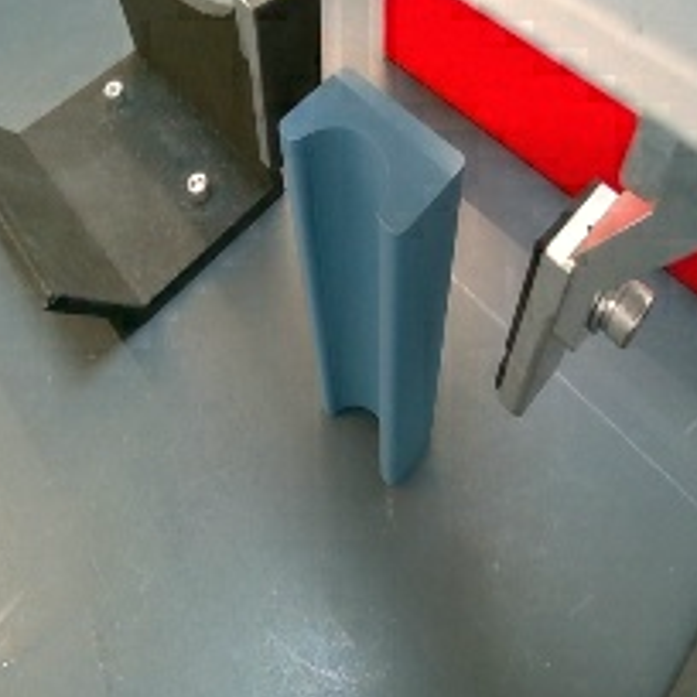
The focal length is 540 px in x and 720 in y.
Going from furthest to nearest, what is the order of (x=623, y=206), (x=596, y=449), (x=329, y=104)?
(x=596, y=449) → (x=329, y=104) → (x=623, y=206)

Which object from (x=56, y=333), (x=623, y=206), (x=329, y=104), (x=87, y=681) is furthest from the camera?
(x=56, y=333)

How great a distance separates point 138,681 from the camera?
16.8 cm

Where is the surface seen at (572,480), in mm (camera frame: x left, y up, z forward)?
(-80, -35, 188)

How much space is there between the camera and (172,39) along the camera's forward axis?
25.0 cm

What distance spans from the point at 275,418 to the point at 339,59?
168 millimetres

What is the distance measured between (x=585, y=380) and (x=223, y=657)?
0.15 metres

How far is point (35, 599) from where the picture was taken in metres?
0.18

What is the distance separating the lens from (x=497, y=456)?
0.19 metres

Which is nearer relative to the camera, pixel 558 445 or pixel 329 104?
pixel 329 104

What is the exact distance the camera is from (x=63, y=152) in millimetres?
265

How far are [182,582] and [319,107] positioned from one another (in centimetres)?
12.6

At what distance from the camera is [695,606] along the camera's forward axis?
16.8 centimetres

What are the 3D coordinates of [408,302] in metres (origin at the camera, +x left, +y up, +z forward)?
(-0.014, 0.008, 0.126)

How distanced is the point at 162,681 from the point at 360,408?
0.10 m

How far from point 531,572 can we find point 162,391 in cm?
14.6

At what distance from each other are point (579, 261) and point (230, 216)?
174mm

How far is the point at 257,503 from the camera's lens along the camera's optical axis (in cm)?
19.1

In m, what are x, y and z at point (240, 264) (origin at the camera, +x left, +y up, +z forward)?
(0.047, 0.028, 0.238)

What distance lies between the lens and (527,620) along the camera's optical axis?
16.9 centimetres

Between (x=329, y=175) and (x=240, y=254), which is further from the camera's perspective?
(x=240, y=254)

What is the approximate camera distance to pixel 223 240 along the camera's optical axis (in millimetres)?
239

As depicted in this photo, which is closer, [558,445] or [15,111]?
[558,445]
